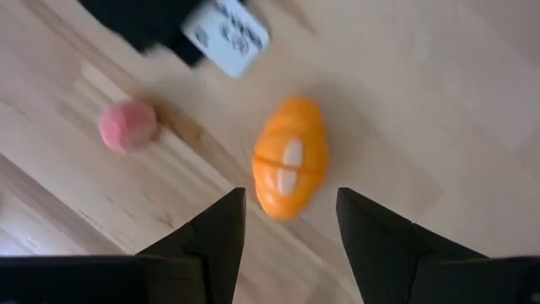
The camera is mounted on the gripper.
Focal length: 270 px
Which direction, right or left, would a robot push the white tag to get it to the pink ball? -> Left
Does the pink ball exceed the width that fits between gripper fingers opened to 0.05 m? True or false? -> False
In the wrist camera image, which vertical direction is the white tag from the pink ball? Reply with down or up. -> Up
